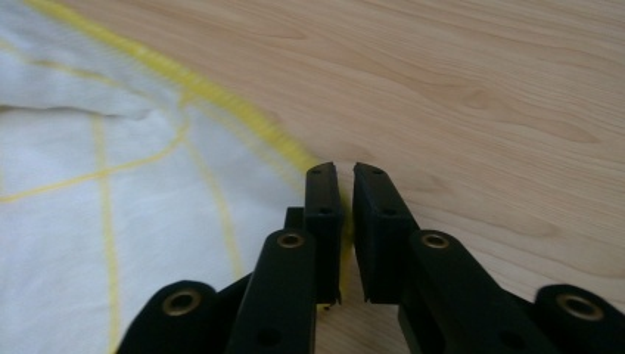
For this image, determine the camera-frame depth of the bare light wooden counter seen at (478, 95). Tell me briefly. 17.2 centimeters, roughly.
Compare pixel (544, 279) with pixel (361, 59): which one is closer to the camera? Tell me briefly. Closer: pixel (544, 279)
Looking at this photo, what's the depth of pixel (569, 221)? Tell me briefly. 13.7 centimeters or so.
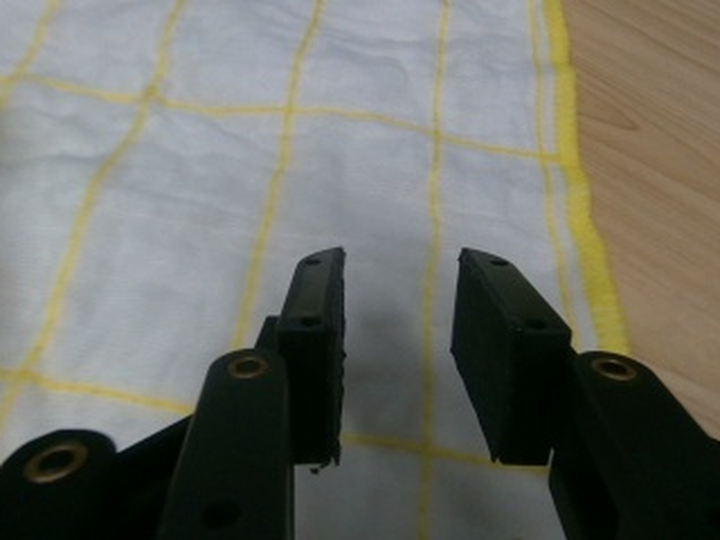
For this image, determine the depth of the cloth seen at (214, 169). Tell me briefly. 14.4 centimeters, roughly.
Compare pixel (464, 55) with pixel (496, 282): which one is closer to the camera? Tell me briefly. Closer: pixel (496, 282)
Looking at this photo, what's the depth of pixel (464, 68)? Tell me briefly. 17.3 centimeters or so.
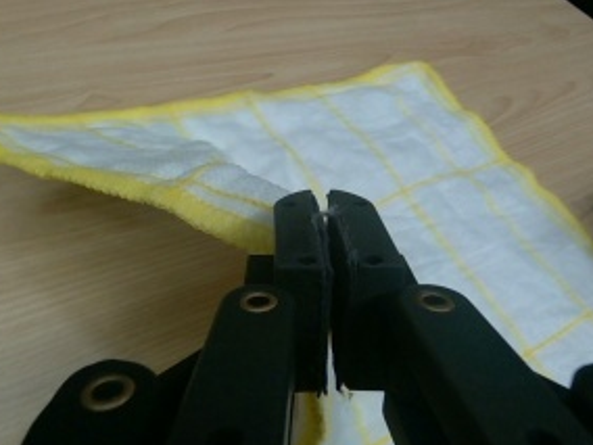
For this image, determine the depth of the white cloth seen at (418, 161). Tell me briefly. 25.8 centimeters, roughly.
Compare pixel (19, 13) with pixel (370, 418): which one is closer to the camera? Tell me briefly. Closer: pixel (370, 418)
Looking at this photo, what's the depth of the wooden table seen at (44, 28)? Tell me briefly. 24.4 centimeters or so.
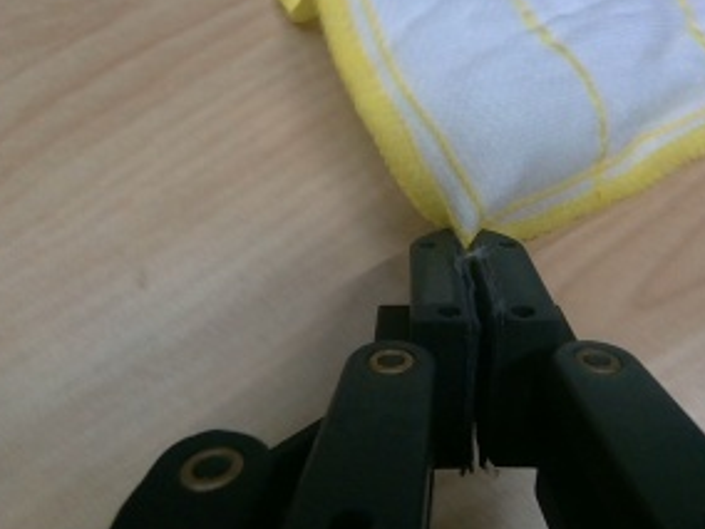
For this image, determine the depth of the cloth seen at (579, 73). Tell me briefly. 10.6 centimeters, roughly.
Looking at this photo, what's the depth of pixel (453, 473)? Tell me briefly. 10.0 centimeters or so.
